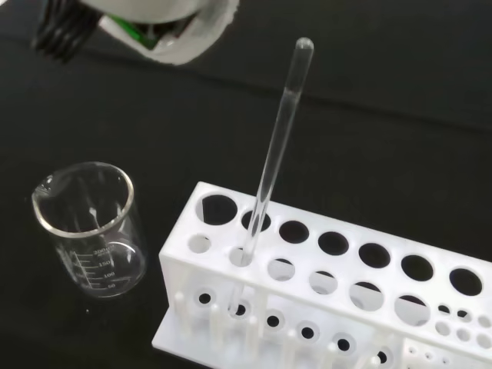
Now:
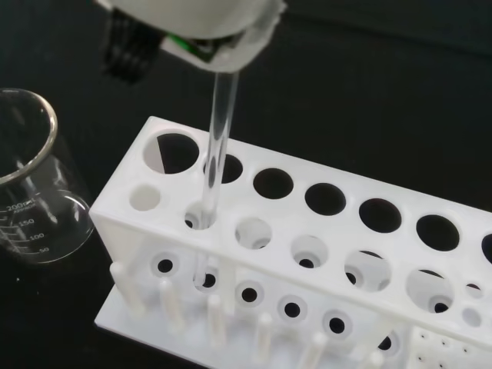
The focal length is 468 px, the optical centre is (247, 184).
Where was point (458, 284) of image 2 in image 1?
[432, 305]
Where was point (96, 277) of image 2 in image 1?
[150, 308]
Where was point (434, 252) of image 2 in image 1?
[415, 282]
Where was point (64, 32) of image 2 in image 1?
[112, 108]
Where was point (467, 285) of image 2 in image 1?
[439, 306]
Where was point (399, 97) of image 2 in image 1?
[387, 160]
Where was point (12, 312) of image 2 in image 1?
[85, 336]
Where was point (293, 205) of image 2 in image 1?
[309, 248]
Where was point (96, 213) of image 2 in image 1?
[165, 255]
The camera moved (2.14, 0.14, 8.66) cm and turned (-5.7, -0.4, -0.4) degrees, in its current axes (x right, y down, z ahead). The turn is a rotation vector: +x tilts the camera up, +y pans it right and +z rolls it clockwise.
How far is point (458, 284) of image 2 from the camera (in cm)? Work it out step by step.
Match in image 1: (432, 305)
Lens distortion: small
Without the rotation = (432, 305) rotated by (5.7, 0.4, 0.4) degrees = (431, 258)
Shift in x = 431 - 458 = -27 px
Pixels from centre = 431 - 247 = 184 px
Depth = (focal length * move right - pixels from centre * move ahead) / shift = (468 * 2.14 - 184 * 8.66) / (-27) = (1001.52 - 1593.44) / (-27) = -591.92 / (-27) = 21.9 cm
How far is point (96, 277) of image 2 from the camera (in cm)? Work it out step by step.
Match in image 1: (150, 308)
Lens distortion: small
Without the rotation = (150, 308) rotated by (5.7, 0.4, 0.4) degrees = (155, 259)
Shift in x = 155 - 96 = 59 px
Pixels from centre = 155 - 247 = -92 px
Depth = (focal length * move right - pixels from centre * move ahead) / shift = (468 * 2.14 - (-92) * 8.66) / 59 = (1001.52 - (-796.72)) / 59 = 1798.24 / 59 = 30.5 cm
